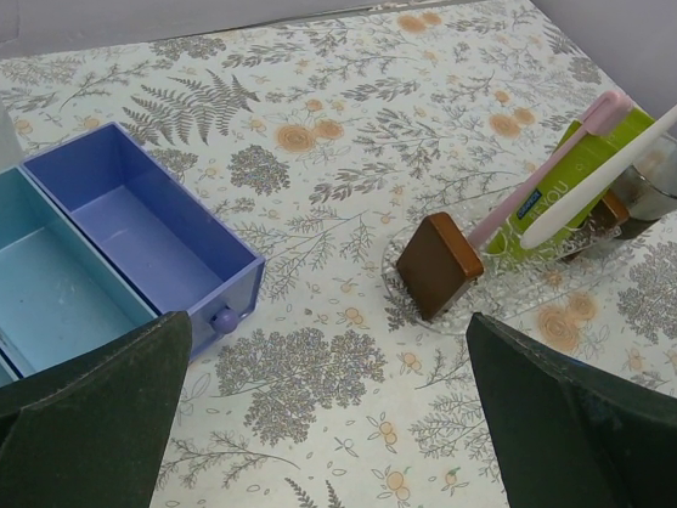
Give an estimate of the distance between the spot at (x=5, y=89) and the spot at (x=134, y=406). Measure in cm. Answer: 47.4 cm
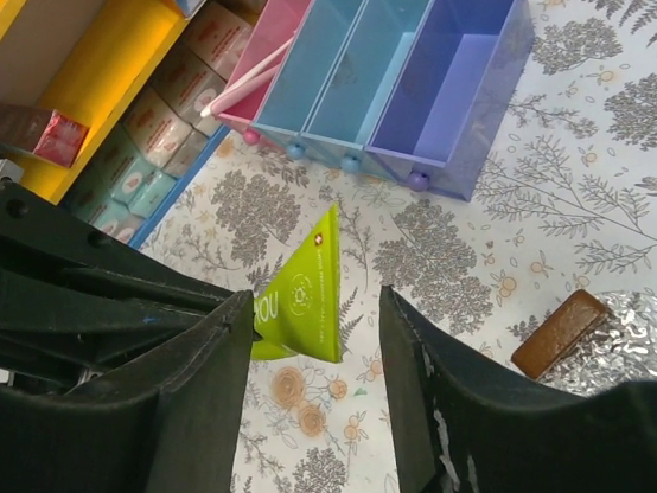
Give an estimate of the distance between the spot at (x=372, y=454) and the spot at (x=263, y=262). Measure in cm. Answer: 23.0 cm
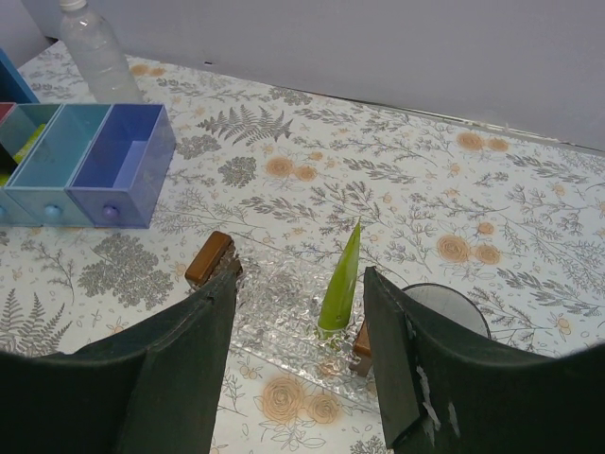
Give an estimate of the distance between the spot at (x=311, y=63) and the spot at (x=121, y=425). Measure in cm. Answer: 65.8 cm
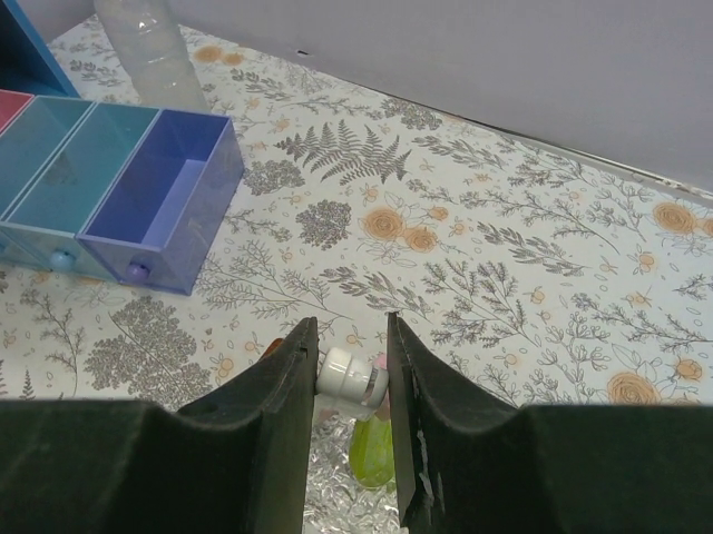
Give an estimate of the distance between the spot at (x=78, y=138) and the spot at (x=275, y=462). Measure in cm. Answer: 47.5 cm
